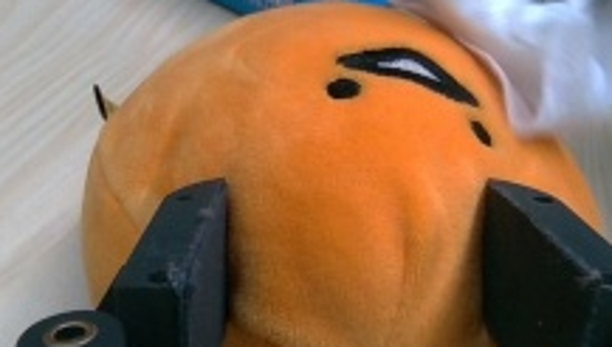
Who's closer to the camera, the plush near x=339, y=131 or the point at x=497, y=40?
The plush near x=339, y=131.
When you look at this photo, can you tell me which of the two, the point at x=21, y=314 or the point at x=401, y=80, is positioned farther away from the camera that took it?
The point at x=21, y=314.
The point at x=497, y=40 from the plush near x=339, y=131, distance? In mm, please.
Roughly 58 millimeters.
